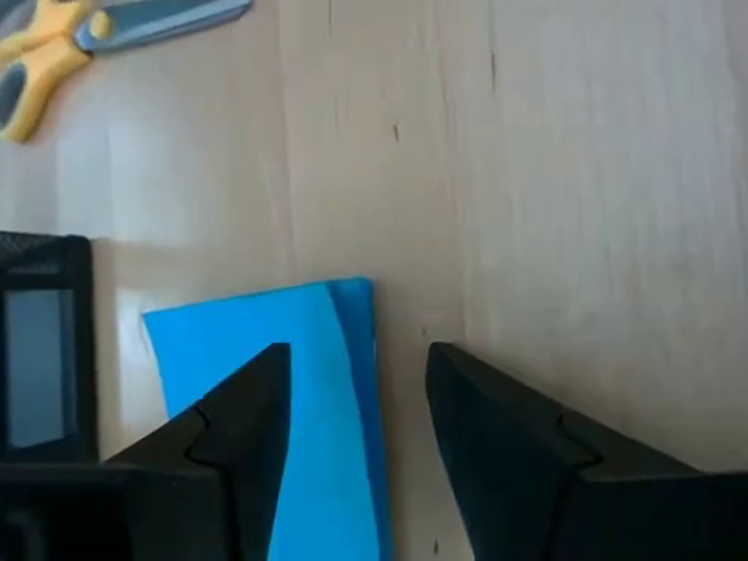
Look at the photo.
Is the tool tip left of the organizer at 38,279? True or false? False
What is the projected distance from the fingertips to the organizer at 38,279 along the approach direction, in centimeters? The organizer at 38,279: 8.9 centimeters.
